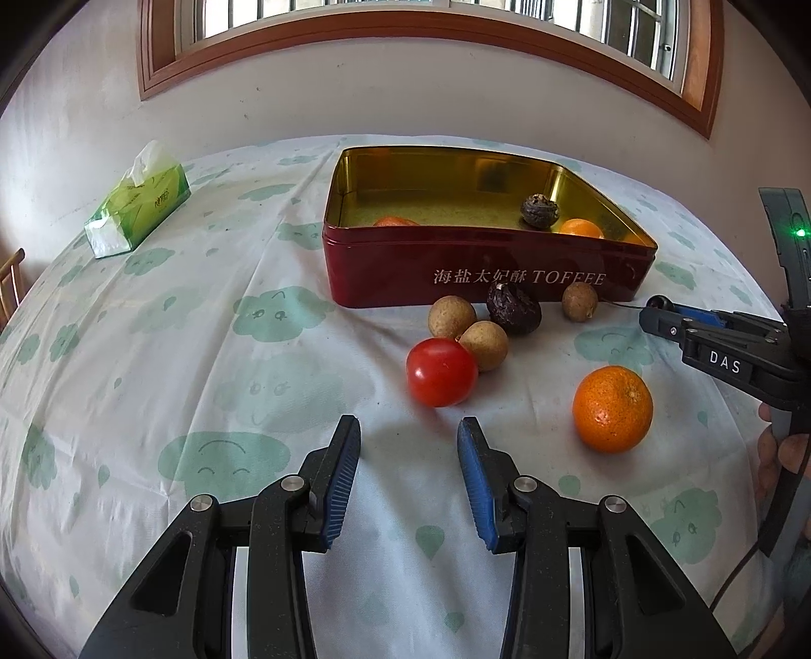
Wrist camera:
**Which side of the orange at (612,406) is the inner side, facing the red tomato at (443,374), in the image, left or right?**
Left.

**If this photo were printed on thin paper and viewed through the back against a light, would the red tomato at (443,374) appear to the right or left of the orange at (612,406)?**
Right.

